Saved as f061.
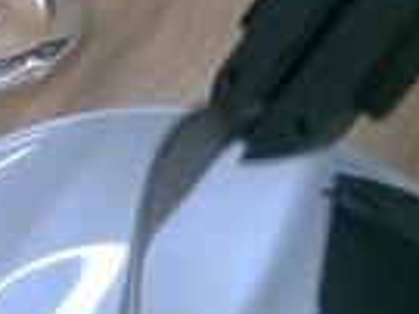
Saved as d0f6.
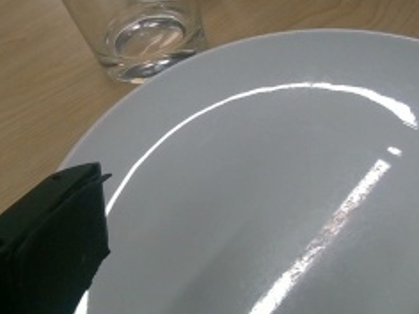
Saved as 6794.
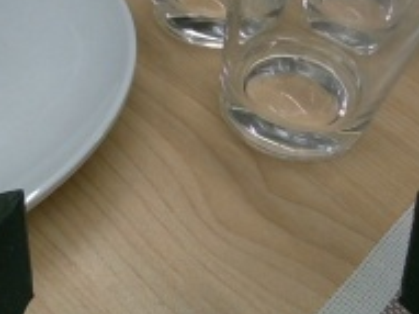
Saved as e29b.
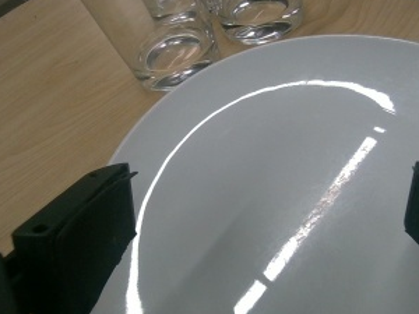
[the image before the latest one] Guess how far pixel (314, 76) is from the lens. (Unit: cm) 16.1
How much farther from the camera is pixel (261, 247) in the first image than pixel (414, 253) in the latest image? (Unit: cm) 8.8
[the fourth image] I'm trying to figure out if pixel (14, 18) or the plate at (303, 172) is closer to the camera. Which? plate at (303, 172)
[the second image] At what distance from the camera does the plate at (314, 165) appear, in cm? 15.8
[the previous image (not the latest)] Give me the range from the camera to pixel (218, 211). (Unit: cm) 17.3
